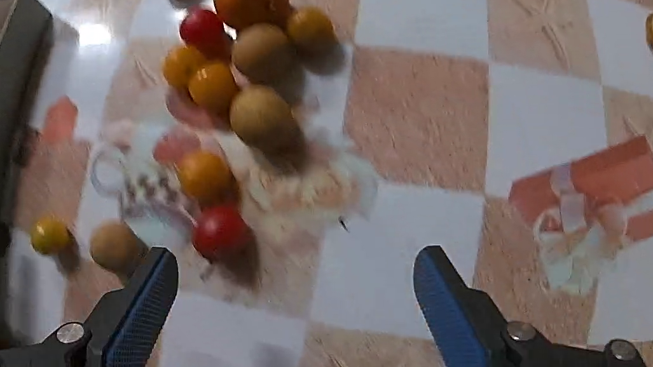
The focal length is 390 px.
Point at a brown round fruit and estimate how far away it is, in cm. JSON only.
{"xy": [263, 53], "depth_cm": 16.6}
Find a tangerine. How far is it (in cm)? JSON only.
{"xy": [213, 87], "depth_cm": 17.1}
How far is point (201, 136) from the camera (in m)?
0.185
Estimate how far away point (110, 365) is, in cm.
6.6
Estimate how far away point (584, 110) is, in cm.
15.1
